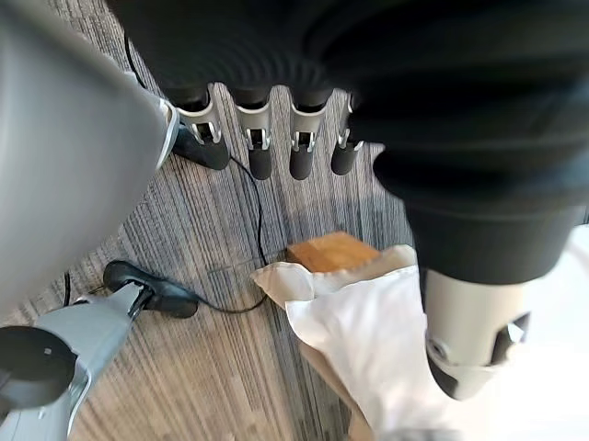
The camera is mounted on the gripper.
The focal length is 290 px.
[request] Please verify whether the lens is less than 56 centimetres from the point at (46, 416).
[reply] Yes
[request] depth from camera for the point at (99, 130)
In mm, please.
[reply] The depth is 146 millimetres.
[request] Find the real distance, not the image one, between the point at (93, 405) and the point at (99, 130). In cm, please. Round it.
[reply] Somewhere around 70 centimetres.
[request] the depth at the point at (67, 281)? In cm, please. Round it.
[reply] Close to 52 centimetres.
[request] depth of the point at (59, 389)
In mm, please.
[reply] The point at (59, 389) sits about 235 millimetres away.
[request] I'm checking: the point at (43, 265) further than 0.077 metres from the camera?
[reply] Yes
